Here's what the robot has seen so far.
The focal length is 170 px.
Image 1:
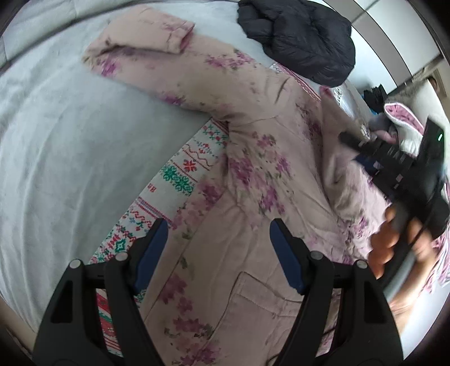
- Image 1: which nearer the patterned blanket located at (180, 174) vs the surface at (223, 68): The patterned blanket located at (180, 174)
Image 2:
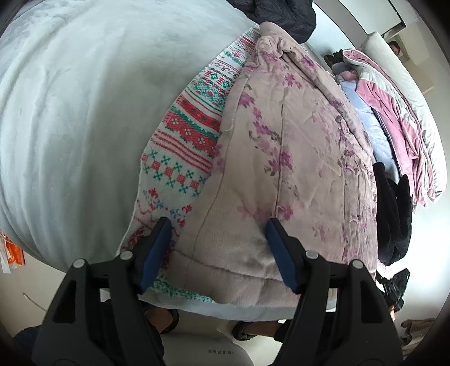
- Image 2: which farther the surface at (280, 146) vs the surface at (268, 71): The surface at (268, 71)
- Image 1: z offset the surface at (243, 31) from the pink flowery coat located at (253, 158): 6.9 inches
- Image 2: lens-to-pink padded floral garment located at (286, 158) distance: 6.3 inches
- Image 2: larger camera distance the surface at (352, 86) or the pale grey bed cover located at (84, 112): The surface at (352, 86)
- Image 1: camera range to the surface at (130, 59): 6.8 inches
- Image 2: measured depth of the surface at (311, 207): 6.4 inches
